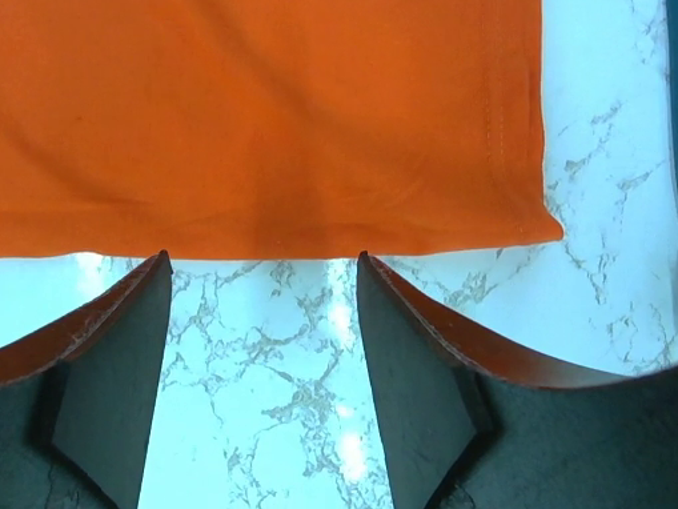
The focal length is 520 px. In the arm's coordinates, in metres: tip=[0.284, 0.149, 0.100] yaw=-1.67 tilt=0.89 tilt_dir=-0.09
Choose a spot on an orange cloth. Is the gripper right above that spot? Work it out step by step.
Orange cloth: at (216, 67)
Where the gripper would land: (265, 247)
Error right in the image ~ -0.021 m
Error up in the image ~ 0.080 m
Image right, in the arm's axes = (cos(yaw), sin(yaw)) = (cos(-1.67), sin(-1.67)) = (-0.099, -0.995)
Image up, in the arm's axes = (-sin(yaw), cos(yaw)) = (0.995, -0.099)
Move = error right * image right + error up * image up = -0.021 * (-0.099, -0.995) + 0.080 * (0.995, -0.099) = (0.082, 0.013) m
Goal = tip + move = (0.284, 0.149) + (0.082, 0.013) = (0.366, 0.162) m
Distance to move = sqrt(0.082**2 + 0.013**2) = 0.083 m
Lined up (within 0.02 m)? 0.083 >= 0.02, so no
